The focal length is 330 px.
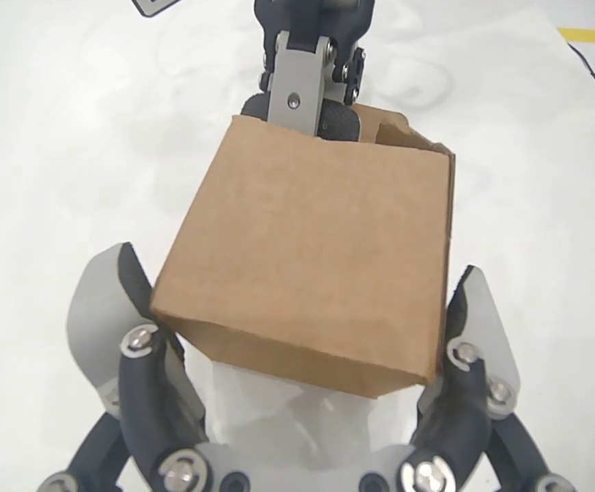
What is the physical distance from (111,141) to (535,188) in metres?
0.29

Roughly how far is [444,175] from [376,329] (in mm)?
59

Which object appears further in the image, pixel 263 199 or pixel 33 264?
pixel 33 264

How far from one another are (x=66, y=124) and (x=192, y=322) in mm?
232

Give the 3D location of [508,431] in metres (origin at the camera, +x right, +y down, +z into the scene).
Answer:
(0.052, 0.046, 0.075)

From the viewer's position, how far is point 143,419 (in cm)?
6.7

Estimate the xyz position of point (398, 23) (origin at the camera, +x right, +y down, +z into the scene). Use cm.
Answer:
(9.3, -20.6, 29.9)

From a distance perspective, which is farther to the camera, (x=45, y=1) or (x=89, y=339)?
(x=45, y=1)

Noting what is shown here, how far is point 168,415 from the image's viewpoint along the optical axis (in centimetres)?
7.0

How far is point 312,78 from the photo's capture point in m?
0.13

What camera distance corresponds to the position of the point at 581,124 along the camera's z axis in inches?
9.34

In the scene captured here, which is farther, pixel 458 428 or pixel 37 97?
pixel 37 97

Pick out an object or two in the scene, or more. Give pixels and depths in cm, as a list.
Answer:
- carton (315, 247): 9.5 cm

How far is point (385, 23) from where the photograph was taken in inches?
11.76

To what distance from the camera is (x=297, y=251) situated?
9.4 cm

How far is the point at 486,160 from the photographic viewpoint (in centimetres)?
21.8

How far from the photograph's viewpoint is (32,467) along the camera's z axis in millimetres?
133

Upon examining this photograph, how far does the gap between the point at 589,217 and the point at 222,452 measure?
0.813 feet
